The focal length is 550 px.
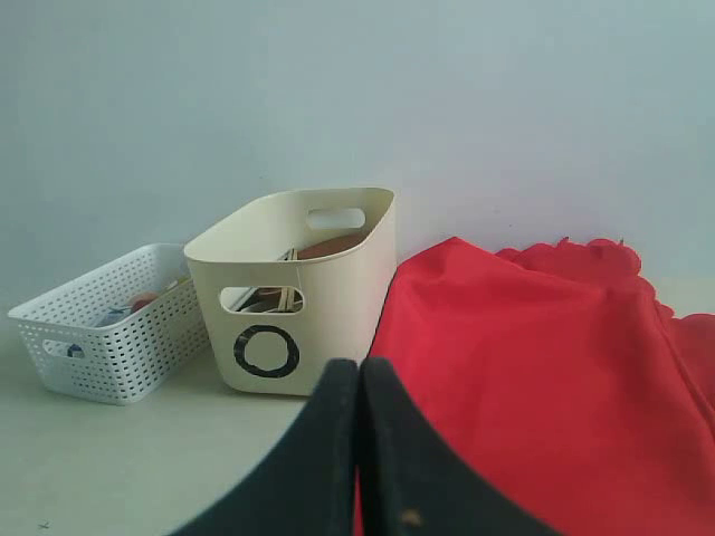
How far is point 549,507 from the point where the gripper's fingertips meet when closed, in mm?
300

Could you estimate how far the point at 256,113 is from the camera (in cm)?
66.7

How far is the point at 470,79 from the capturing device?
615mm

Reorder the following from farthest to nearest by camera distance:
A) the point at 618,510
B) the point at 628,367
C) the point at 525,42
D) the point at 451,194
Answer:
the point at 451,194, the point at 525,42, the point at 628,367, the point at 618,510

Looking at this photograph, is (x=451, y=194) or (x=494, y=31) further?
(x=451, y=194)

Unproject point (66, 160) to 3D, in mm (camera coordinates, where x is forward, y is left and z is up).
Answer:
(730, 379, 112)

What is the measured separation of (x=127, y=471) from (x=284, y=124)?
0.409 metres

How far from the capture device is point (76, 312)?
62.6 centimetres

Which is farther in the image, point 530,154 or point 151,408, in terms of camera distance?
point 530,154

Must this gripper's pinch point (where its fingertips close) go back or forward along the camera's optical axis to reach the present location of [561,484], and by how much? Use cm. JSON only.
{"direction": "forward", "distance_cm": 25.3}

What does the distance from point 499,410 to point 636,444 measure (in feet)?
0.325

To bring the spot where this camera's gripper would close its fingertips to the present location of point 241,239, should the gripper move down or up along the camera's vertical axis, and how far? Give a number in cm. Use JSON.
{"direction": "up", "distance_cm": 3.9}

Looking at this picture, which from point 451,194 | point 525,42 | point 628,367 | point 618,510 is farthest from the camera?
point 451,194

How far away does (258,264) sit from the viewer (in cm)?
46.1

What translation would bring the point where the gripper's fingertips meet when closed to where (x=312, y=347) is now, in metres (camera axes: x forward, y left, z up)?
(0.371, 0.038, -0.059)

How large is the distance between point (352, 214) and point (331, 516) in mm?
632

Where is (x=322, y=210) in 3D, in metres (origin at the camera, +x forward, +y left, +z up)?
(0.695, 0.042, 0.044)

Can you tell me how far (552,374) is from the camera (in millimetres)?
489

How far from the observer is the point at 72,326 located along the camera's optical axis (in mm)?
515

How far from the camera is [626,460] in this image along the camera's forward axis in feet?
1.261

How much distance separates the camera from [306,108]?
656mm

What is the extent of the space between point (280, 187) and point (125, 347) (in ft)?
0.898

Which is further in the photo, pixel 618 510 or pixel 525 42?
pixel 525 42

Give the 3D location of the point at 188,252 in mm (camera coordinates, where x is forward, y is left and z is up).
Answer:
(507, 153, -7)

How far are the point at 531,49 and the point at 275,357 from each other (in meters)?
0.417

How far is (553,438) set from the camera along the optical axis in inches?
16.33

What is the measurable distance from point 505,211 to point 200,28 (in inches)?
16.41
